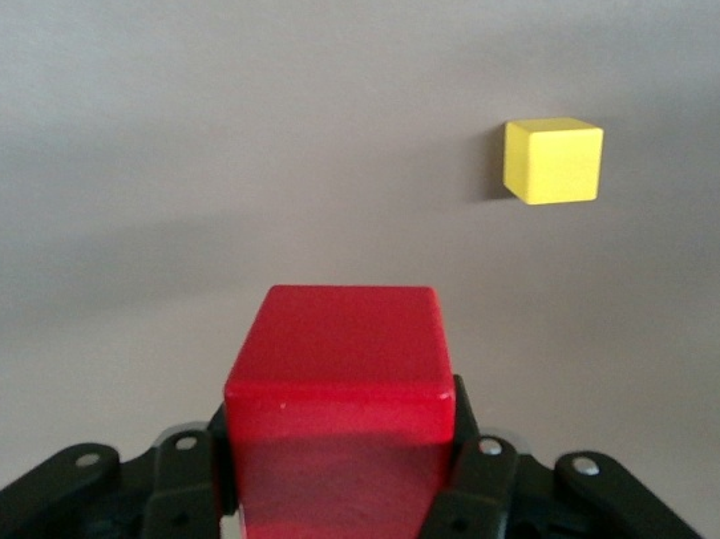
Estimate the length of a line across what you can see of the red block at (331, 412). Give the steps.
True size ~ 5.0 cm
Edges: (226, 412), (453, 412)
Size in the image = 453 - 226 = 227 px
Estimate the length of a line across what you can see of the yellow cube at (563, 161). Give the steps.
True size ~ 6.4 cm
Edges: (505, 161), (599, 161)
Size in the image = 599 - 505 = 94 px
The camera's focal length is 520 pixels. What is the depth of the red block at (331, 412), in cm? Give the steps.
Distance from the camera = focal length * true size / size in the image = 520 * 5.0 / 227 = 11.5 cm
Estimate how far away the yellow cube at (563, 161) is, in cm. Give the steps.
Distance from the camera = focal length * true size / size in the image = 520 * 6.4 / 94 = 35.4 cm
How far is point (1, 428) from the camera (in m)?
0.43
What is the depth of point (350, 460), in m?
0.11
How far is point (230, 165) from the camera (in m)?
0.37
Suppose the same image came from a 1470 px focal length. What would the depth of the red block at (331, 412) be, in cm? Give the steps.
Distance from the camera = focal length * true size / size in the image = 1470 * 5.0 / 227 = 32.4 cm
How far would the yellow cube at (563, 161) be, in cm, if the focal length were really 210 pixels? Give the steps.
Distance from the camera = focal length * true size / size in the image = 210 * 6.4 / 94 = 14.3 cm
